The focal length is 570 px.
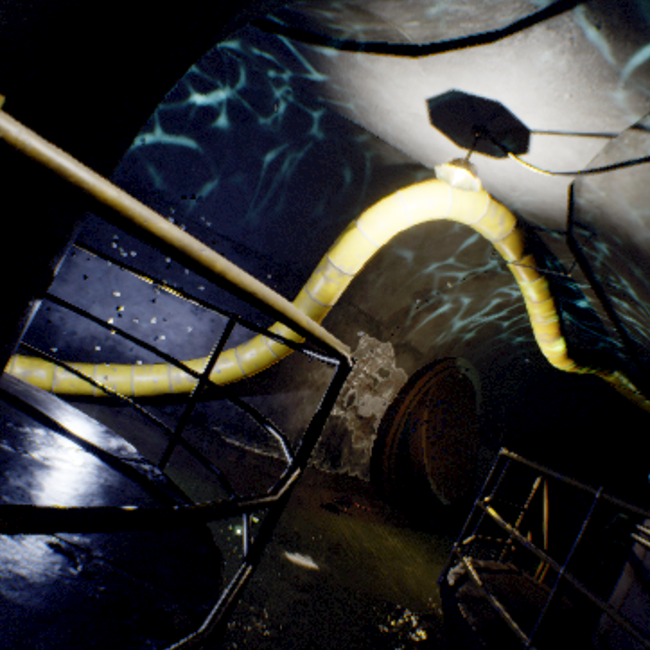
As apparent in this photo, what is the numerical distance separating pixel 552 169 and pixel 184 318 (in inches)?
193

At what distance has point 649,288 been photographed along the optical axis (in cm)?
600

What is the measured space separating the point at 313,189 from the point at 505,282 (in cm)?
352

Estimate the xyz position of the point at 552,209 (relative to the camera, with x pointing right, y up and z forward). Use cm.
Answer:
(238, 120, 617)

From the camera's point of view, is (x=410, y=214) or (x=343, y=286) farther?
(x=343, y=286)

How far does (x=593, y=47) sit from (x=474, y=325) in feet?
22.2

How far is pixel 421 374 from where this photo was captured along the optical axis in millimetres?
10188

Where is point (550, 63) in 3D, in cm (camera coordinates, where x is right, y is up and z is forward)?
(155, 179, 411)

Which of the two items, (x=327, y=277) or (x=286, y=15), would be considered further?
(x=327, y=277)

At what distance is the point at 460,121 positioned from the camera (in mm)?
5363

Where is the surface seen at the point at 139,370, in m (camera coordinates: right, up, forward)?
(-2.38, -0.60, 7.29)

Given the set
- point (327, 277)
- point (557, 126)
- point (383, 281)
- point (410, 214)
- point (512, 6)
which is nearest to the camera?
point (512, 6)

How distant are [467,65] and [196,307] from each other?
4728mm

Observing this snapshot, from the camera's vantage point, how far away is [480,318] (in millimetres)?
10100

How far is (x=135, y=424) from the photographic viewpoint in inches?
296

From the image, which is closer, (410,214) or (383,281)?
(410,214)

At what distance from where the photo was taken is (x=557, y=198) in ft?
19.3

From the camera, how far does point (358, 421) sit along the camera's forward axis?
959 cm

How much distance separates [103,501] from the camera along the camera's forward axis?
9.89 ft

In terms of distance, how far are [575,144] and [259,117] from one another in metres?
3.72

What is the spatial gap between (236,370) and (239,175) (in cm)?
255

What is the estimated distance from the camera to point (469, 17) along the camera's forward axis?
412 centimetres

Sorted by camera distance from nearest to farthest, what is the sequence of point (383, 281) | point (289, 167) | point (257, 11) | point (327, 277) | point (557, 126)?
point (257, 11), point (557, 126), point (327, 277), point (289, 167), point (383, 281)
